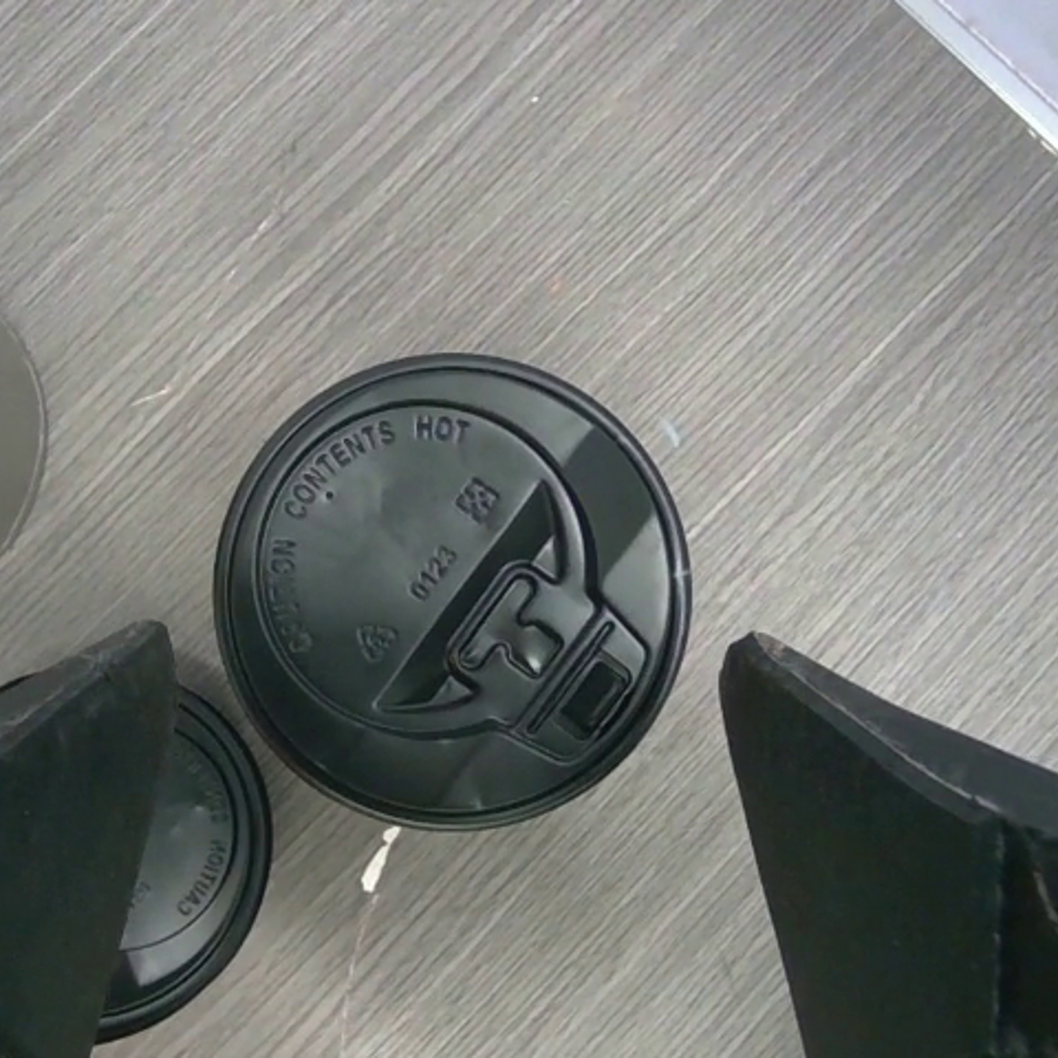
How far is the black lid @ x=448, y=594 from me, looking through this camera? In inches, please. Round it. Tell me briefly.
=> Estimated at 7 inches.
What's the black lid @ x=448, y=594's width? In inches, please. Round it. Tell me briefly.
=> 3 inches, roughly.
